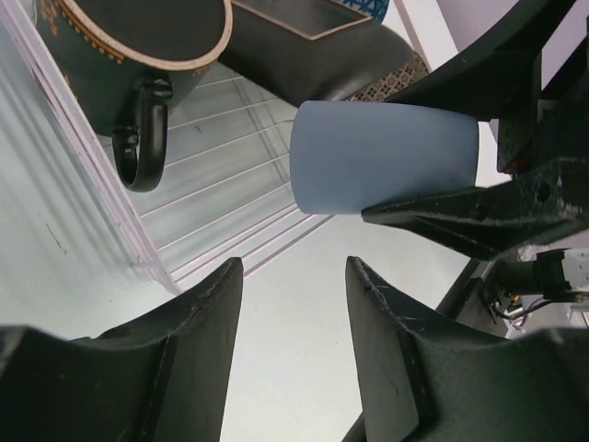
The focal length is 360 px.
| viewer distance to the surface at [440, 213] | 18.6 centimetres |
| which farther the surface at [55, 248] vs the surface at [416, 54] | The surface at [416, 54] |
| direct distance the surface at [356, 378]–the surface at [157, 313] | 36.7 centimetres |
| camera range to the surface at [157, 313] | 8.7 centimetres |
